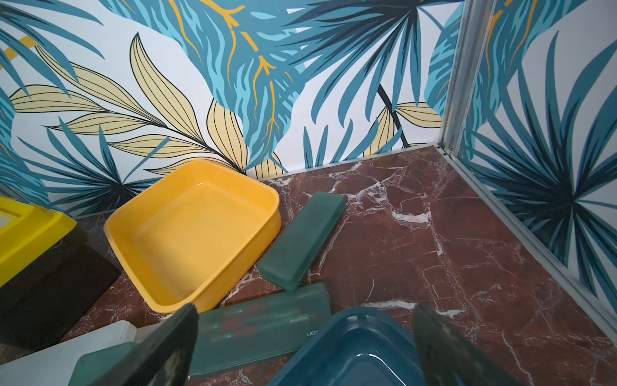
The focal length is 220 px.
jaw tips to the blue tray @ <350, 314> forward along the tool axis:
9.3 cm.
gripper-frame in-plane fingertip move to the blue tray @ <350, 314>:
Right: 5.1 cm, down: 13.0 cm.
